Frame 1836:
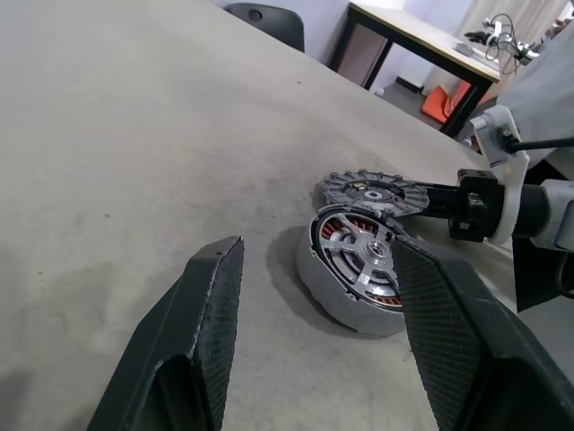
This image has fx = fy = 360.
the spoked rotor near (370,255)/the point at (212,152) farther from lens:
The point at (212,152)
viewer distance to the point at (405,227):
0.285 metres
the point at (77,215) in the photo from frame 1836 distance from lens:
0.171 metres
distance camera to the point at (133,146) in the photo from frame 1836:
0.225 metres
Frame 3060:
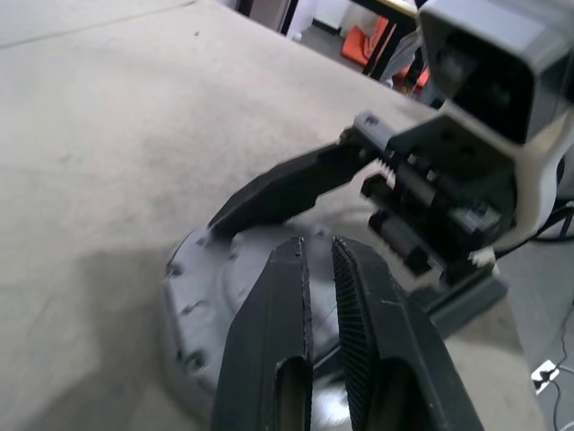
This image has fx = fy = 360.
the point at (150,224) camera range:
0.180 metres
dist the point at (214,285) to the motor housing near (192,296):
0.010 metres
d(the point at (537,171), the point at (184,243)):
0.142 metres
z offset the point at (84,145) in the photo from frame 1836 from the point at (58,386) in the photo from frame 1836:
0.094 metres
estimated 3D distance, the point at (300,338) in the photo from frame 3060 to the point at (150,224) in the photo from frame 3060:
0.139 metres
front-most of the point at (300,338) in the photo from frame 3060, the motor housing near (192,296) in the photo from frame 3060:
The point at (300,338) in the photo from frame 3060
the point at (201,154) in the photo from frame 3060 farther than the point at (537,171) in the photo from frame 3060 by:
0.097 metres
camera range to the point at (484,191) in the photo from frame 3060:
0.127 metres
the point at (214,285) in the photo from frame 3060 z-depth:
0.132 metres
